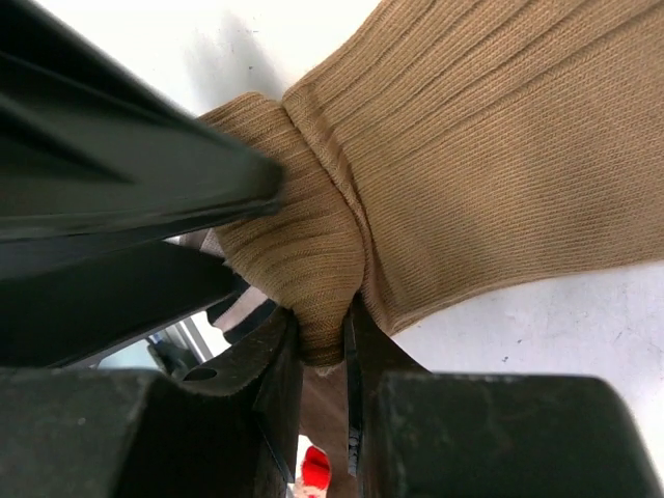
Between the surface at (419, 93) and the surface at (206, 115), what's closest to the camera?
The surface at (419, 93), I think.
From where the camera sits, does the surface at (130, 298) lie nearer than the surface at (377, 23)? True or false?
False.
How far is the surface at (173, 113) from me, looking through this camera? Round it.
About 0.09 m from the camera.
